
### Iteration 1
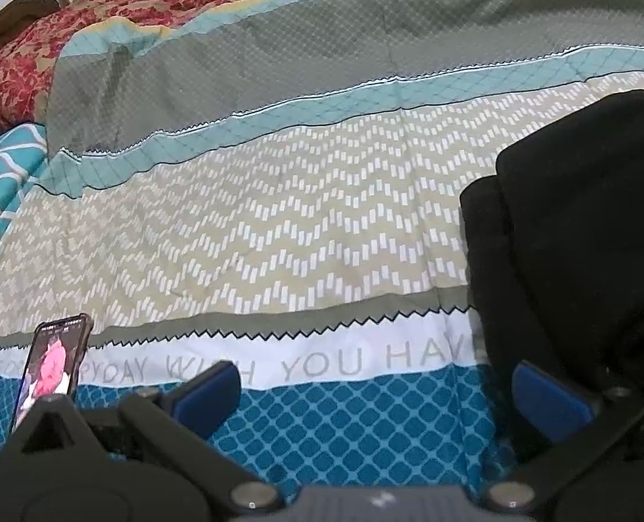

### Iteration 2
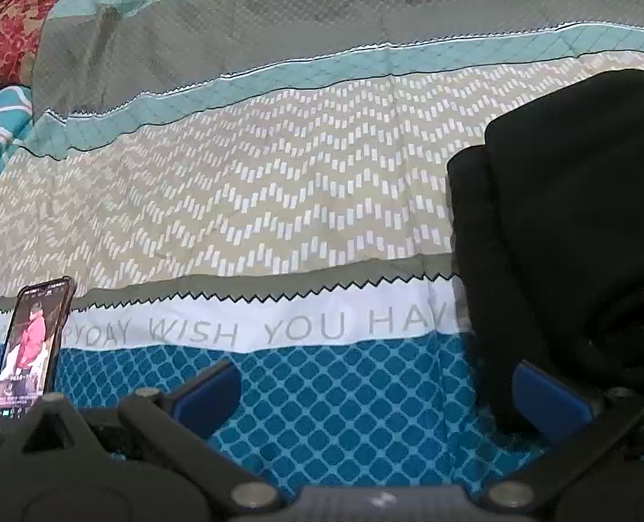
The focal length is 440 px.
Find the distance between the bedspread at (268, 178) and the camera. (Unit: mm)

roughly 373 mm

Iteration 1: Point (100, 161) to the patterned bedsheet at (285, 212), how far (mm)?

roughly 423 mm

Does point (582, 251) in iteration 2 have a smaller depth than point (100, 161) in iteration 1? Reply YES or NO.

YES

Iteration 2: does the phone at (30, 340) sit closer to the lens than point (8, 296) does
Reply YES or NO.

YES

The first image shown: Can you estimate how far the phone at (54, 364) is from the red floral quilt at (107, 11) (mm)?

roughly 853 mm

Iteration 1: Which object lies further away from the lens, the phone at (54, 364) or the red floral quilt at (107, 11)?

the red floral quilt

